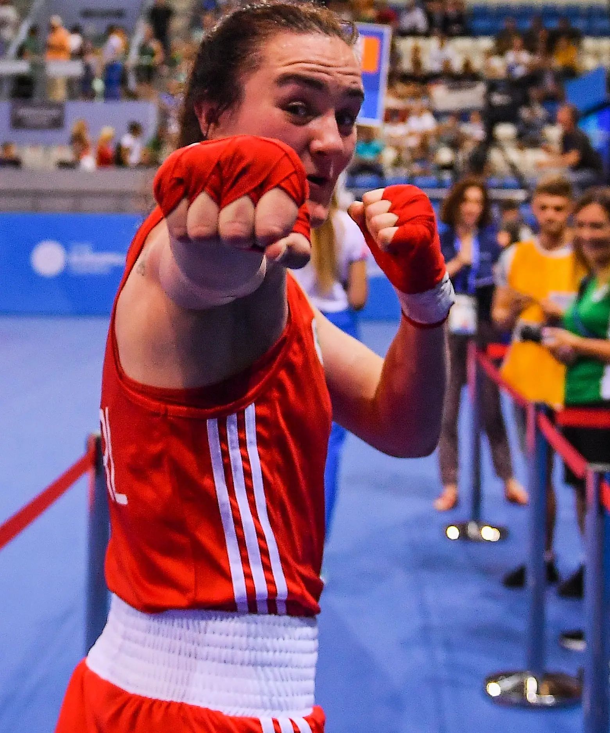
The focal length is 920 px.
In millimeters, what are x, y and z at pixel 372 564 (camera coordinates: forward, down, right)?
(4277, 920, 312)

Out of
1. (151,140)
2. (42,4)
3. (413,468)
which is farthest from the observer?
(42,4)

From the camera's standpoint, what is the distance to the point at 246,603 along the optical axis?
113cm

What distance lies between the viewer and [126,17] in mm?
19984

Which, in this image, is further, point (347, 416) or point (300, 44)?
point (347, 416)

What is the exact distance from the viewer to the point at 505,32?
18.4m

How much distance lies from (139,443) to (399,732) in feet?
6.94

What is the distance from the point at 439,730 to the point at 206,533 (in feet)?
6.83

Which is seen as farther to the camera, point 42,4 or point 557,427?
point 42,4

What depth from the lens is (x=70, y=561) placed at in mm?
4223

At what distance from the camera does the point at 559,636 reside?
3.59 m

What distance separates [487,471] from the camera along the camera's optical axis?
241 inches

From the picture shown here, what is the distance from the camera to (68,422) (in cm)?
680

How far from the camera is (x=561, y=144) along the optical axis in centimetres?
1177

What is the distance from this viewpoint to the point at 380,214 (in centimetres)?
114

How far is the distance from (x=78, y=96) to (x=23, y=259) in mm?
6138

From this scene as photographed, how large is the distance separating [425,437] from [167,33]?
1903 centimetres

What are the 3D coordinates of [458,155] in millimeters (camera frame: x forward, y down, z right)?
(13297, -3047, 2213)

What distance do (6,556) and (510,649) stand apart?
231 cm

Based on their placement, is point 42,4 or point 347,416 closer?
point 347,416

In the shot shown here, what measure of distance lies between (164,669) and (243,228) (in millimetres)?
624

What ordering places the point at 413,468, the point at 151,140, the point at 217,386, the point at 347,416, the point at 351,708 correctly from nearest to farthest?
the point at 217,386 → the point at 347,416 → the point at 351,708 → the point at 413,468 → the point at 151,140

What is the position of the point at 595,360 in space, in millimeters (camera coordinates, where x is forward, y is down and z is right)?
(3645, -23, 1152)
